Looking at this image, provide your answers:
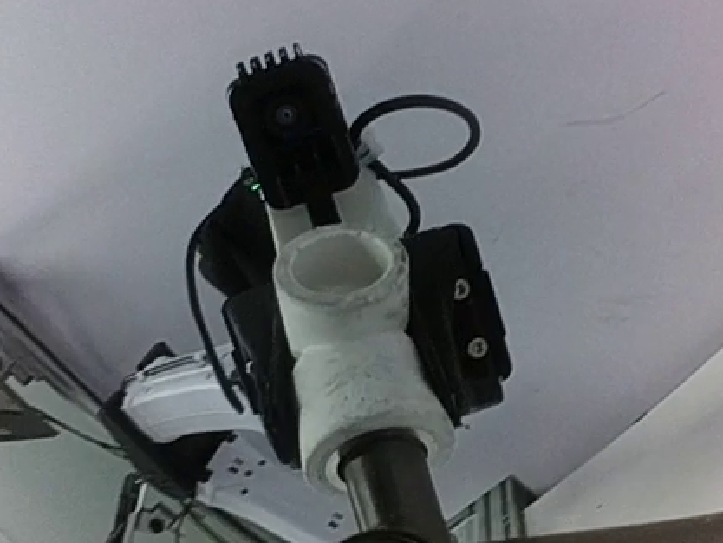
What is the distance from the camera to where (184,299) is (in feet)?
2.261

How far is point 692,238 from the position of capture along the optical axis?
561 mm

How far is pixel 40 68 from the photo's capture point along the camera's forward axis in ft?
2.043

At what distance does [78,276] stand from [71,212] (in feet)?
0.272

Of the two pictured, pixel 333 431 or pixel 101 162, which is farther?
pixel 101 162

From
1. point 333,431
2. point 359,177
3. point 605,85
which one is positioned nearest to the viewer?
point 333,431

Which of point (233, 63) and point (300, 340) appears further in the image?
point (233, 63)

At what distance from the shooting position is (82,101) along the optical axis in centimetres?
62.8

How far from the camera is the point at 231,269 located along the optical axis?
0.303m

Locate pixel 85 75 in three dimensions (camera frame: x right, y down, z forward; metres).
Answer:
(-0.320, -0.225, 0.617)

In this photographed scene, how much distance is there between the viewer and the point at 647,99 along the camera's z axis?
526mm

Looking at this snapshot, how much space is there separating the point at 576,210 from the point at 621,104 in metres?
0.118

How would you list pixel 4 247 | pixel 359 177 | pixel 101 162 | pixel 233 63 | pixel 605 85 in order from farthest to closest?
pixel 4 247 > pixel 101 162 > pixel 233 63 > pixel 605 85 > pixel 359 177

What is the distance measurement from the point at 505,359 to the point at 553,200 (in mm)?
402

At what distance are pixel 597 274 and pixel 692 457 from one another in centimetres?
21.5

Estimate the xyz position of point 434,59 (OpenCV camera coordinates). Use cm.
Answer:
(6.8, -20.7, 55.7)

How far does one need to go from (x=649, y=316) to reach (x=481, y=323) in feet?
1.565

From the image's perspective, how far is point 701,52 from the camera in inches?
19.67

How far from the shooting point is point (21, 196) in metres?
0.684

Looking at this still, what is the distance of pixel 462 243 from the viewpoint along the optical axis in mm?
213

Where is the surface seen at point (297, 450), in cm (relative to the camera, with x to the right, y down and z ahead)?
(-1.6, 4.4, 14.4)

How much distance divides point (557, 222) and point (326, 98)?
44.3 cm
